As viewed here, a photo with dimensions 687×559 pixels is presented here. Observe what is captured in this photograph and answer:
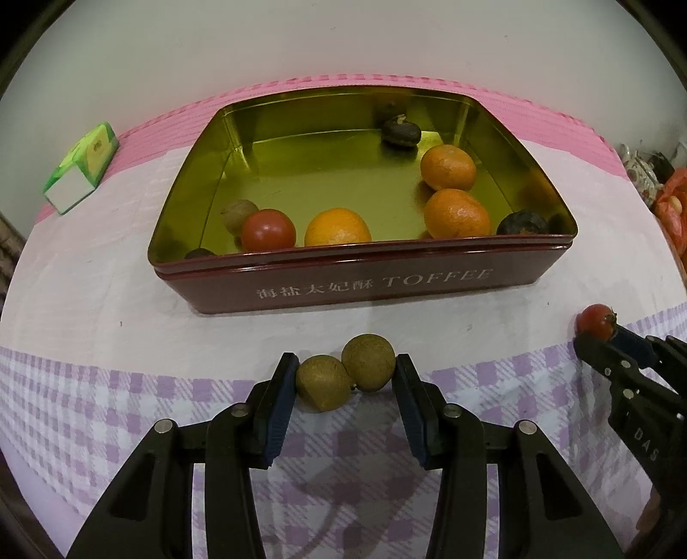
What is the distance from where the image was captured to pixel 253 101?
0.587 ft

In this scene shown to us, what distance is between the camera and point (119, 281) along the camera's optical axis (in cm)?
15.5

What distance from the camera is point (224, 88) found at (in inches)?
11.62

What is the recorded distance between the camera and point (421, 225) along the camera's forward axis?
168 mm

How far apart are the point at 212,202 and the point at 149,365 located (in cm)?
13.1

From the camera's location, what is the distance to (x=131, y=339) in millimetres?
134

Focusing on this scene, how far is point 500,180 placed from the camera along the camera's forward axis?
181 millimetres

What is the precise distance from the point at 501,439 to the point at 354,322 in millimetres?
93

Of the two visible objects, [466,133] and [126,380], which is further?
[466,133]

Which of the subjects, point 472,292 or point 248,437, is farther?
point 472,292

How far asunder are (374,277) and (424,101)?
193 mm

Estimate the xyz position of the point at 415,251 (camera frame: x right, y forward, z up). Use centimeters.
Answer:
(2.9, 10.6, 1.6)

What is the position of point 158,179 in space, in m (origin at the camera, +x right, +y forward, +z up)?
(-0.196, 0.209, 0.117)

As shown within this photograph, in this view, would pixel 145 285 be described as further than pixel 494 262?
Yes

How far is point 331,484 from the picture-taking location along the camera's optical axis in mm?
102

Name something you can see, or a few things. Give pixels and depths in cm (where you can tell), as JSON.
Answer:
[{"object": "open toffee tin", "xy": [385, 279], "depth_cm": 12.3}, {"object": "green-and-white carton", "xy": [81, 166]}]

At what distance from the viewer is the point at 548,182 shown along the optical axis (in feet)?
0.406

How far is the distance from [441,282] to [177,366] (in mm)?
156
